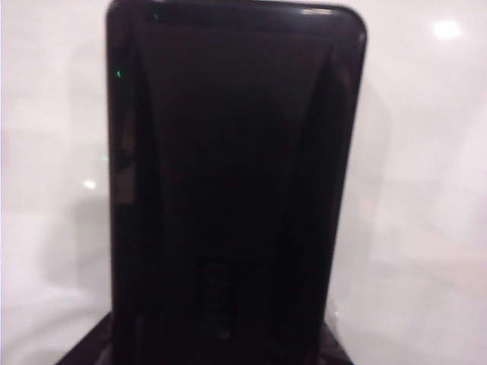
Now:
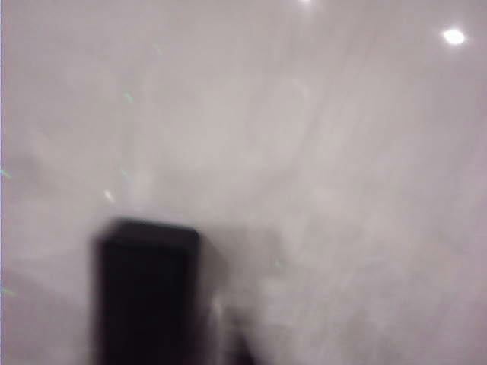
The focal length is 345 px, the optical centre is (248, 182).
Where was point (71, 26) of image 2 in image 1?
out of view
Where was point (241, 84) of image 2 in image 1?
out of view
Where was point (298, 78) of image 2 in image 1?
out of view
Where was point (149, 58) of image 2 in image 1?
out of view
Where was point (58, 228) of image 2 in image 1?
out of view
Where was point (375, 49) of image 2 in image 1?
out of view
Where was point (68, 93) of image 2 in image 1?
out of view
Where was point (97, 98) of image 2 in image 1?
out of view
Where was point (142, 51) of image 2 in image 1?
out of view
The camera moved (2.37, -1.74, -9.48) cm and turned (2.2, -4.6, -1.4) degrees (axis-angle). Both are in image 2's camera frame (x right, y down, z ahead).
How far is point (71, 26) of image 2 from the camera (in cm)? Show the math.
In image 1: out of view, so can't triangulate
Depth ≈ 16.9 cm
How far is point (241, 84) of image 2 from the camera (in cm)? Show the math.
In image 1: out of view, so can't triangulate
Depth ≈ 16.9 cm
